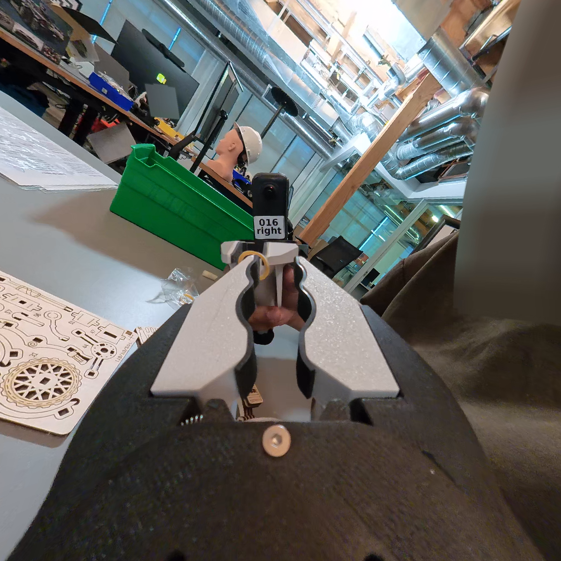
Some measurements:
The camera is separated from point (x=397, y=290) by 38 centimeters.
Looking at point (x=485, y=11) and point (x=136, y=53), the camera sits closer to point (x=485, y=11).
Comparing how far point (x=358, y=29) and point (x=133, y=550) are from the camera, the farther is point (x=358, y=29).
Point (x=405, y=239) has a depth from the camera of 443 centimeters.
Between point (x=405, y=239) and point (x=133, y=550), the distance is 506 centimeters.
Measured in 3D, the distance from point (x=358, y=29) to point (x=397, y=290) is 439 centimeters.
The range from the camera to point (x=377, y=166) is 402 centimeters.
